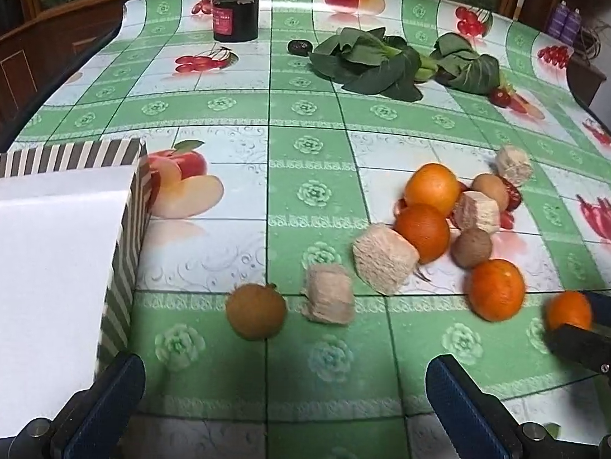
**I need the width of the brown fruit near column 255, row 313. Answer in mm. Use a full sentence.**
The real-world width of the brown fruit near column 255, row 313 is close to 26 mm.

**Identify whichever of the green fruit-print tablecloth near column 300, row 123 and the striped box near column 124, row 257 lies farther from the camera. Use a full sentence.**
Of the pair the green fruit-print tablecloth near column 300, row 123 and the striped box near column 124, row 257, the one farther out is the green fruit-print tablecloth.

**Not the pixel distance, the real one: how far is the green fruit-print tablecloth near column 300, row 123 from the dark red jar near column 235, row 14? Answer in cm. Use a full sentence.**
The segment joining the green fruit-print tablecloth near column 300, row 123 and the dark red jar near column 235, row 14 has a length of 21.1 cm.

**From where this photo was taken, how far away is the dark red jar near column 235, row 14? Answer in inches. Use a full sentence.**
In camera coordinates, the dark red jar near column 235, row 14 has a depth of 12.7 in.

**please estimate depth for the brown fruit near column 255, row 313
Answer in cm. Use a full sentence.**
The camera is separated from the brown fruit near column 255, row 313 by 13.9 cm.

